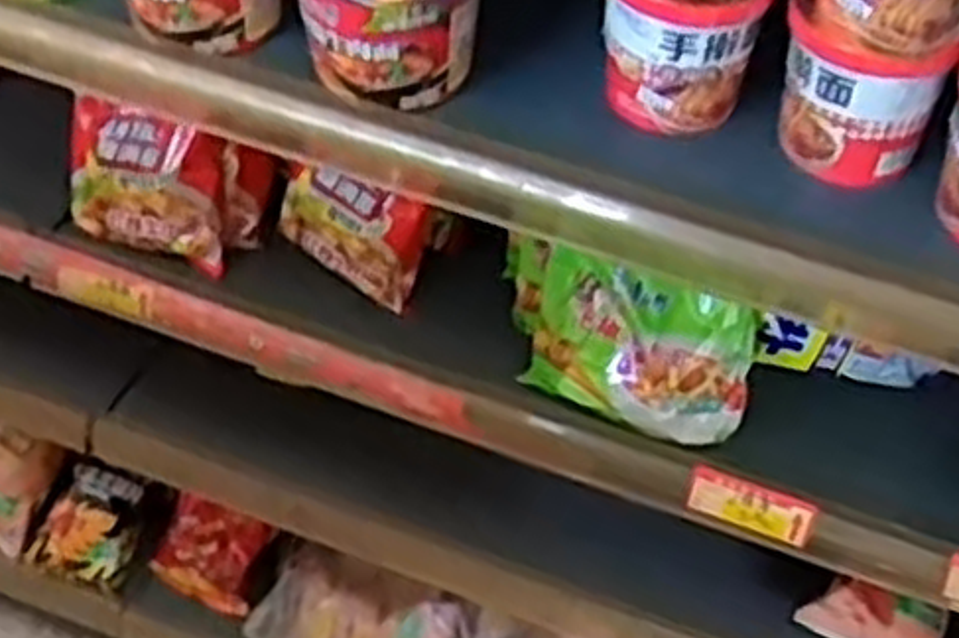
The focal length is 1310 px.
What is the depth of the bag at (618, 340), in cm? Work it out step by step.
Edges: (514, 308), (748, 388)
Physical size ≈ 19.3 cm
Size in pixels = √((748 − 514)² + (388 − 308)²) = 247 px
Distance from the camera = focal length × physical size ÷ size in pixels = 1310 × 19.3 ÷ 247 = 102.4 cm
